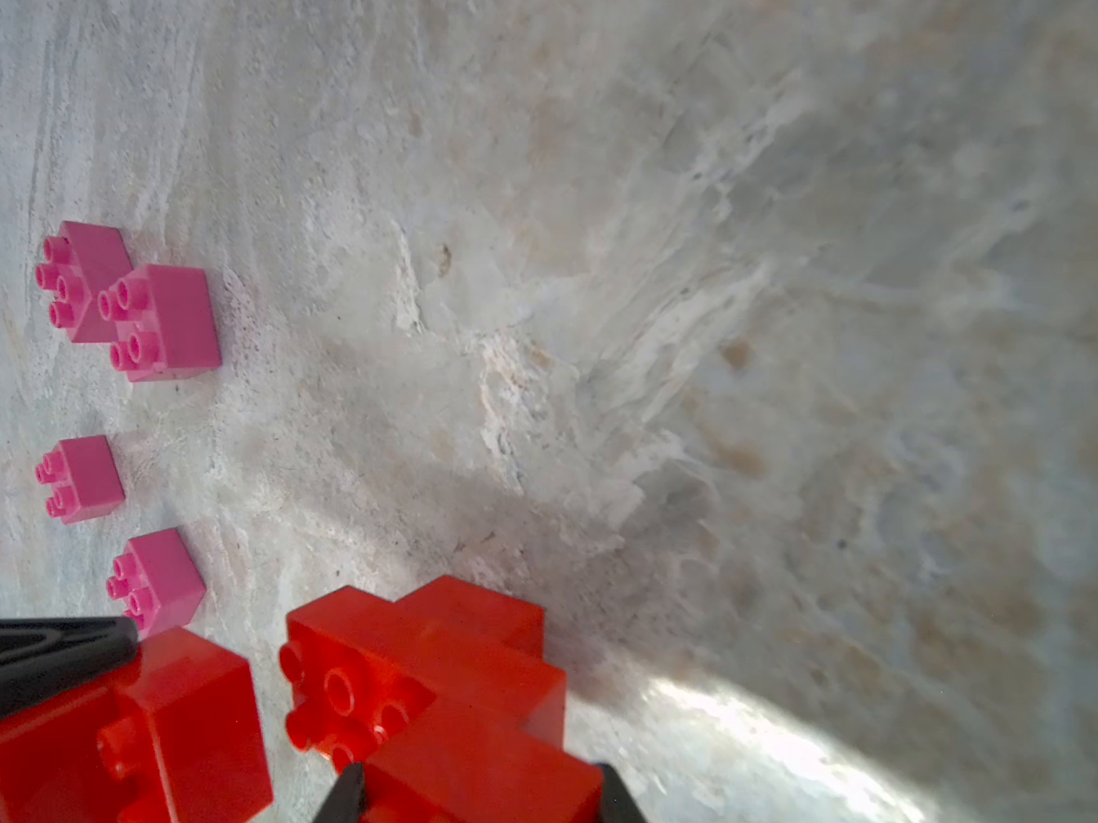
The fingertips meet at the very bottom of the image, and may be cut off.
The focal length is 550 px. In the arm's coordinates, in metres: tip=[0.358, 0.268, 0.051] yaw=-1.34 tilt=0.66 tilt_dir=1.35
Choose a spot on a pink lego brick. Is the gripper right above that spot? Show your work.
Pink lego brick: pixel (78, 467)
Going straight down, the gripper lands at: (594, 688)
Gap right in the image ≈ -0.255 m
Gap up in the image ≈ 0.024 m
Image right, in the arm's axes = (cos(yaw), sin(yaw)) = (cos(-1.34), sin(-1.34)) = (0.229, -0.973)
Image up, in the arm's axes = (-sin(yaw), cos(yaw)) = (0.973, 0.229)
Move = gap right × image right + gap up × image up = -0.255 × (0.229, -0.973) + 0.024 × (0.973, 0.229) = (-0.035, 0.254) m
New position = tip + move = (0.358, 0.268) + (-0.035, 0.254) = (0.323, 0.522) m
Length of the move = √((-0.035)² + 0.254²) = 0.256 m
Lined up (within 0.02 m)? 0.256 ≥ 0.02, so no
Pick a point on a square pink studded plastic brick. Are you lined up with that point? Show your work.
Square pink studded plastic brick: pixel (153, 304)
Going straight down, the gripper lands at: (594, 688)
Gap right in the image ≈ -0.148 m
Gap up in the image ≈ 0.085 m
Image right, in the arm's axes = (cos(yaw), sin(yaw)) = (cos(-1.34), sin(-1.34)) = (0.229, -0.973)
Image up, in the arm's axes = (-sin(yaw), cos(yaw)) = (0.973, 0.229)
Move = gap right × image right + gap up × image up = -0.148 × (0.229, -0.973) + 0.085 × (0.973, 0.229) = (0.049, 0.163) m
New position = tip + move = (0.358, 0.268) + (0.049, 0.163) = (0.407, 0.431) m
Length of the move = √(0.049² + 0.163²) = 0.170 m
Lined up (within 0.02 m)? 0.170 ≥ 0.02, so no
